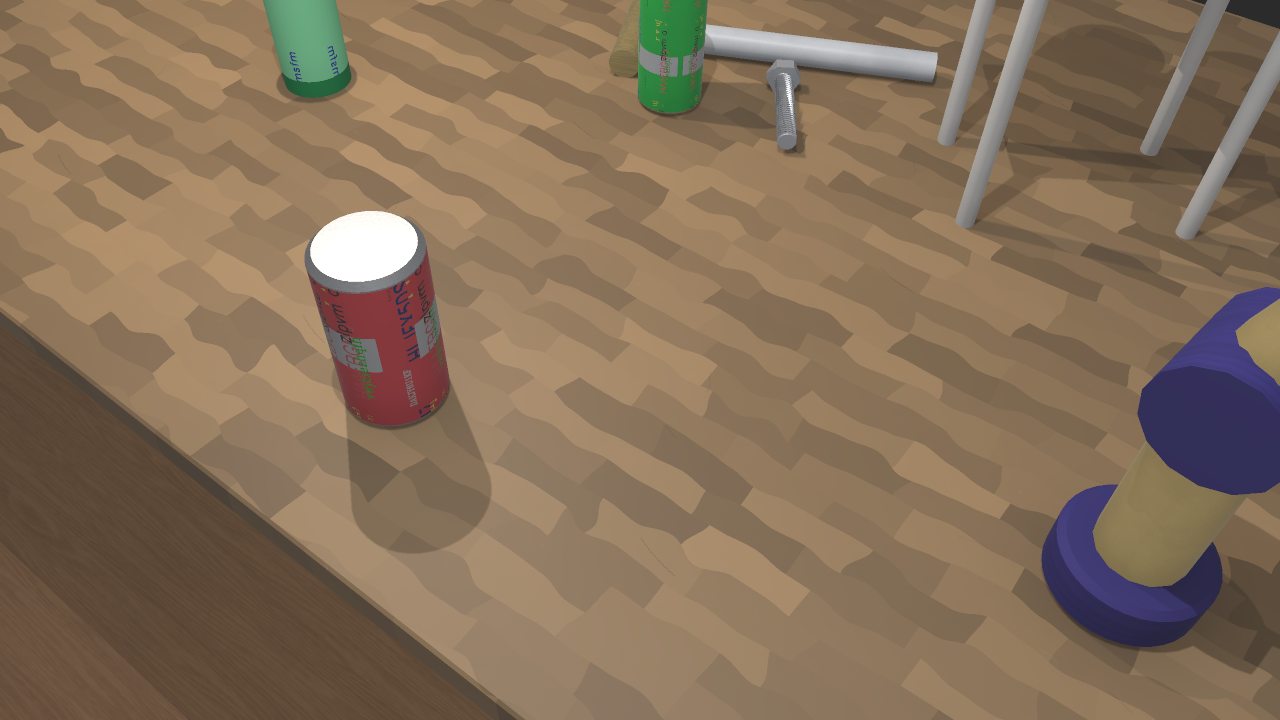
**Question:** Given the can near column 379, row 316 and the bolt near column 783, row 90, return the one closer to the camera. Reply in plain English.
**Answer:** Measured from the camera, the closer of the can near column 379, row 316 and the bolt near column 783, row 90 is the can.

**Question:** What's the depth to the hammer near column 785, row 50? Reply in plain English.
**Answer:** The hammer near column 785, row 50 is at a depth of 91 cm.

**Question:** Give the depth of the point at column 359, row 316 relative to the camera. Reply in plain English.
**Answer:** From the lens, the point at column 359, row 316 is about 57 cm away.

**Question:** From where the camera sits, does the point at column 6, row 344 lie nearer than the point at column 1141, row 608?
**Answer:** no

